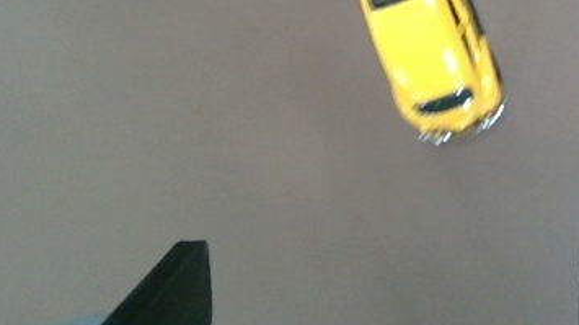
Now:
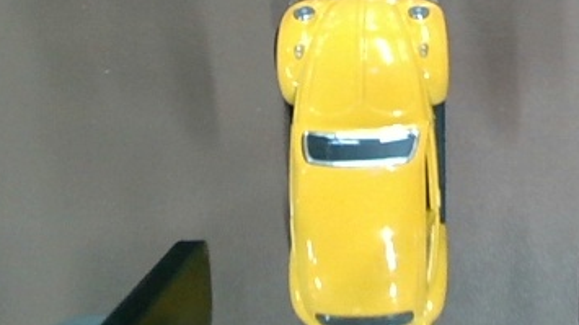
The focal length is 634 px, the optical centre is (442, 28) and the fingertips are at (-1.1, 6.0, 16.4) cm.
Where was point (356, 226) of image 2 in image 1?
[414, 40]
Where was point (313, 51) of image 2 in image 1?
out of view
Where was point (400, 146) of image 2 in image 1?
out of view
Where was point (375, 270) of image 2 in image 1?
[436, 63]
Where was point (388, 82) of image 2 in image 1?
out of view
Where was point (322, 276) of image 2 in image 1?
[406, 78]
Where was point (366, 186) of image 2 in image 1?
[411, 13]
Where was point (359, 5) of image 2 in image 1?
out of view
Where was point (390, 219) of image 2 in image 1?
[433, 29]
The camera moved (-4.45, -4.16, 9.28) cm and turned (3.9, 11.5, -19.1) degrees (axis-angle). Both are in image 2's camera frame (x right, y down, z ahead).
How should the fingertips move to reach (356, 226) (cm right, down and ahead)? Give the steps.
Match in image 1: (414, 40)
Lens distortion: small
With the camera's turn undone = (414, 40) rotated by (-3.9, -11.5, 19.1) degrees = (276, 52)
Parallax in y = 52 − 226 = -174 px
Pixels from centre = 52 − 28 = 24 px
Depth = (focal length × move down − pixels from centre × move ahead) ÷ parallax = (634 × (-4.16) − 24 × 9.28) ÷ (-174) = (-2637.44 − 222.72) ÷ (-174) = -2860.16 ÷ (-174) = 16.4 cm
Right of the camera = (x − centre x) × depth ÷ focal length = (356 − 442) × 16.4 ÷ 634 = -2.2 cm
Down from the camera = (y − centre y) × depth ÷ focal length = (226 − 28) × 16.4 ÷ 634 = 5.1 cm
Offset = (right, down, depth) − fingertips = (-2.2, 5.1, 16.4) − (-1.1, 6.0, 16.4) = (-1.1, -0.9, 0.0) cm
Between the fingers? yes
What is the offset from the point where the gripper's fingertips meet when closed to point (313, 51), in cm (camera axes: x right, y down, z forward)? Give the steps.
Match in image 1: out of view, so can't triangulate
Depth ≈ 16.9 cm
Right of the camera = (x − centre x) × depth ÷ focal length = (313 − 442) × 16.9 ÷ 634 = -3.4 cm
Down from the camera = (y − centre y) × depth ÷ focal length = (51 − 28) × 16.9 ÷ 634 = 0.6 cm
Offset = (right, down, depth) − fingertips = (-3.4, 0.6, 16.9) − (-1.1, 6.0, 16.4) = (-2.3, -5.4, 0.5) cm
Between the fingers? no
